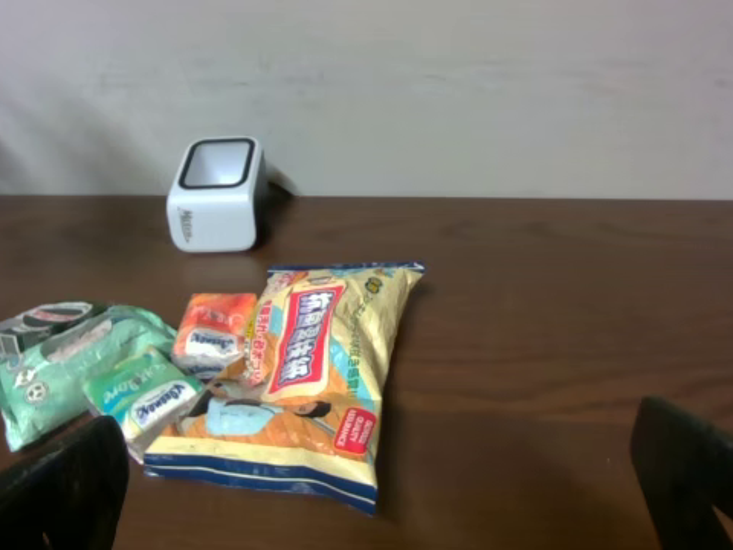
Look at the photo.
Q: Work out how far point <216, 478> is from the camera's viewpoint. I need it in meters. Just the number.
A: 0.276
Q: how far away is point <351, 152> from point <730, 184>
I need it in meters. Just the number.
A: 0.439
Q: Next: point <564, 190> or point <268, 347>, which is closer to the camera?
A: point <268, 347>
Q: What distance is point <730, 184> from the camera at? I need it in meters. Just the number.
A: 0.562
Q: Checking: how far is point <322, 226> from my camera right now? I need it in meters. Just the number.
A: 0.558
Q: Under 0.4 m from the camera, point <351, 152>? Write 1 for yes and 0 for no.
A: 0
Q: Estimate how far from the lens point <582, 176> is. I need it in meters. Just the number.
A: 0.577
